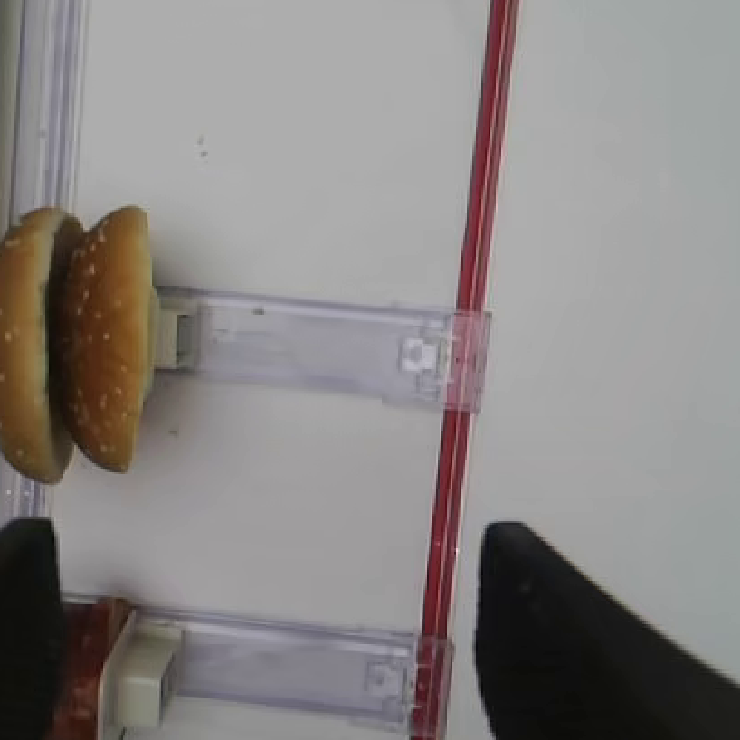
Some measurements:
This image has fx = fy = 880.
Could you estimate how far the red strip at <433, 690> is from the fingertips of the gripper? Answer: About 26.2 cm
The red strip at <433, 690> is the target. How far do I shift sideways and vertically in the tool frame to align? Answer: Right by 6.5 cm, down by 18.1 cm
